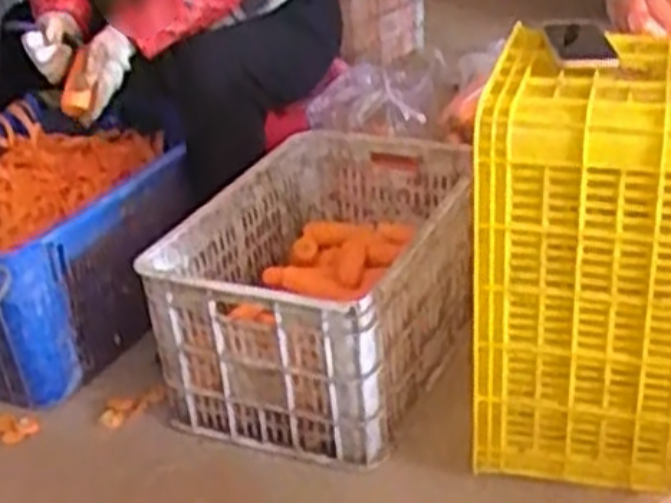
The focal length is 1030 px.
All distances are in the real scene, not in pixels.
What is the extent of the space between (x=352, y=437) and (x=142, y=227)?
507 millimetres

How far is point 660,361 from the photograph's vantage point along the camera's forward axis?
119.0 cm

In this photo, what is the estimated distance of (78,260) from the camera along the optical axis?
4.784 feet

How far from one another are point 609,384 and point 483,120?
1.217 ft

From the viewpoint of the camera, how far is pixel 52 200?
1824 mm

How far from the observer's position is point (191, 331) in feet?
4.550

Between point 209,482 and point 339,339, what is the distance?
12.15 inches

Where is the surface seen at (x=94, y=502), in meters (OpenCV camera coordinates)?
(-0.314, 0.327, 1.365)

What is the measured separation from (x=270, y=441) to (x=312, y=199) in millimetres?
493

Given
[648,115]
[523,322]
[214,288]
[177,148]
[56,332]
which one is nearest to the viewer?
[648,115]

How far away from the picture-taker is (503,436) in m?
1.319

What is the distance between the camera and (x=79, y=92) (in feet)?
5.270

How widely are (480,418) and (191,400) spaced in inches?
15.95

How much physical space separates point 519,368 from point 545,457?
136 mm

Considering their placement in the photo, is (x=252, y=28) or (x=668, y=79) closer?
(x=668, y=79)

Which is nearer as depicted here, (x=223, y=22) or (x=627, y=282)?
(x=627, y=282)

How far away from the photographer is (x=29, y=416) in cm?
153.9

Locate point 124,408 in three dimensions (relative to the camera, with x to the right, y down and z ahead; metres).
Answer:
(-0.306, 0.229, 1.519)

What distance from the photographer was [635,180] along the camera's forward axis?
110.2cm

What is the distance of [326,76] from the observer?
1.942 m

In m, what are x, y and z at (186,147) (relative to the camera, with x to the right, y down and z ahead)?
(-0.233, -0.163, 1.627)

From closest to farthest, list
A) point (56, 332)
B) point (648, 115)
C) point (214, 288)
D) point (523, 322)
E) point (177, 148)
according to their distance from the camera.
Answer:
point (648, 115) < point (523, 322) < point (214, 288) < point (56, 332) < point (177, 148)

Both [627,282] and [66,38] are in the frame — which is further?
[66,38]
